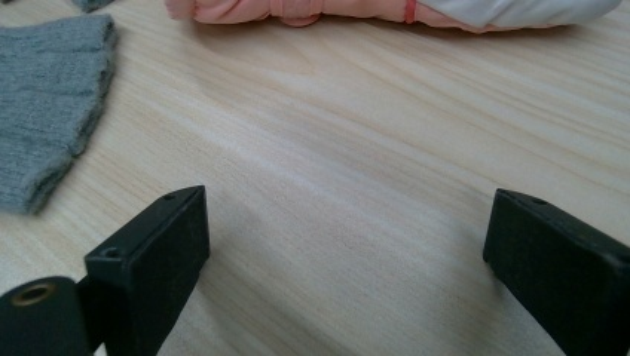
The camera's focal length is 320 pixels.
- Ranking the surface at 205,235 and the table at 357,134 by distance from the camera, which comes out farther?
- the table at 357,134
